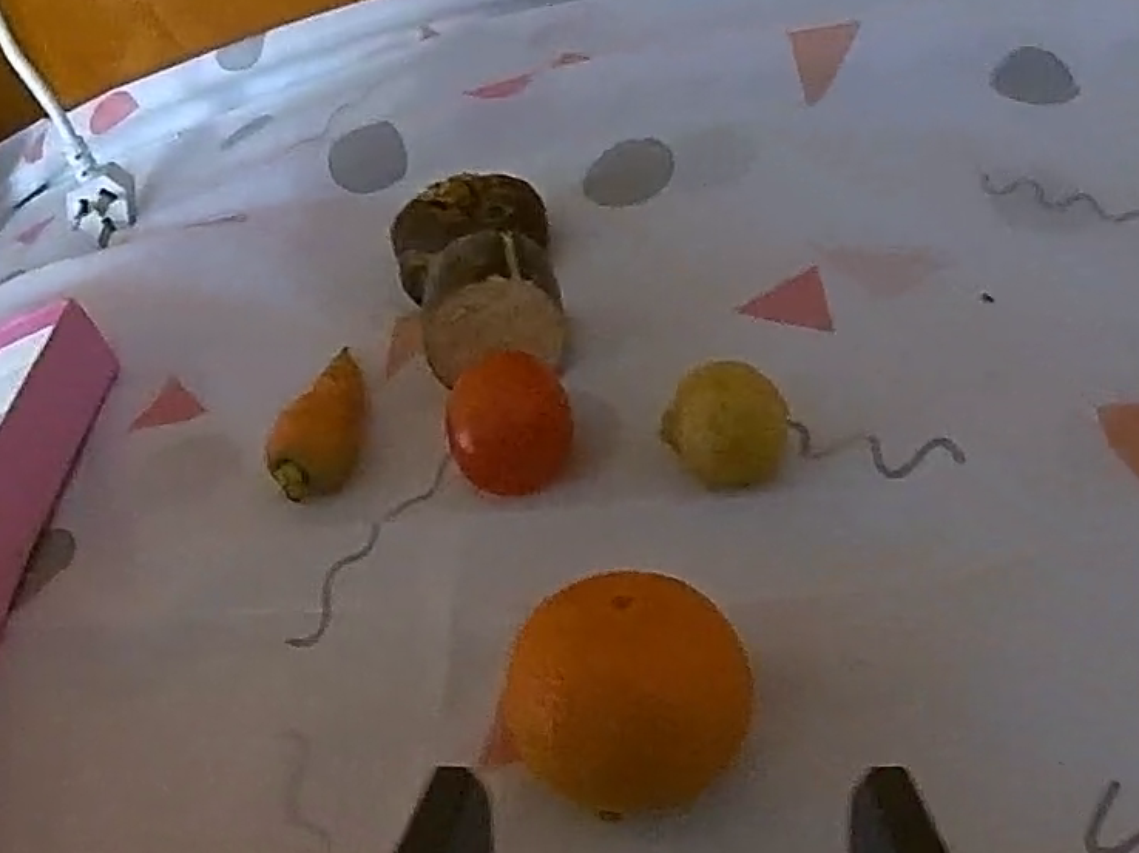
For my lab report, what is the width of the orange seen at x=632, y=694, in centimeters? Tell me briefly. Around 3.8 cm across.
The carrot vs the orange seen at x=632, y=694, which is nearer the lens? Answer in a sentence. Pretty sure it's the orange.
